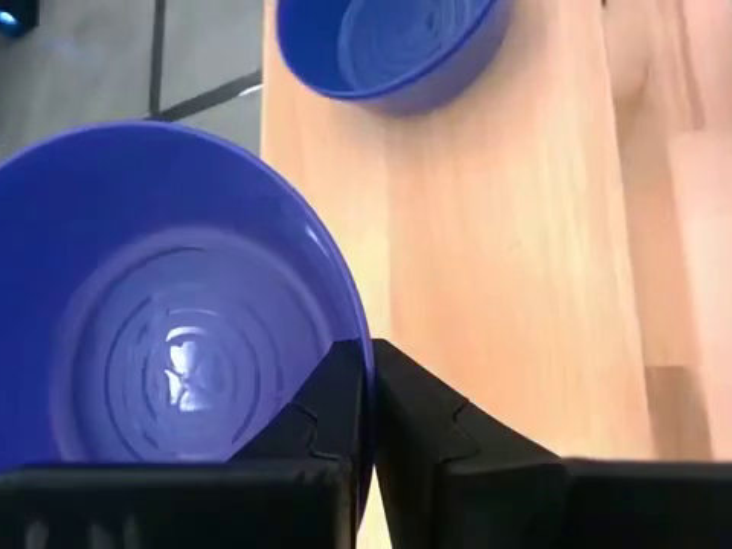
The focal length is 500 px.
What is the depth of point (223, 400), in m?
0.139
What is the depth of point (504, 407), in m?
0.221
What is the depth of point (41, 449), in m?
0.139
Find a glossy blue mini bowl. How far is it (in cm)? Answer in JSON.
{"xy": [386, 54], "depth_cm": 27.7}
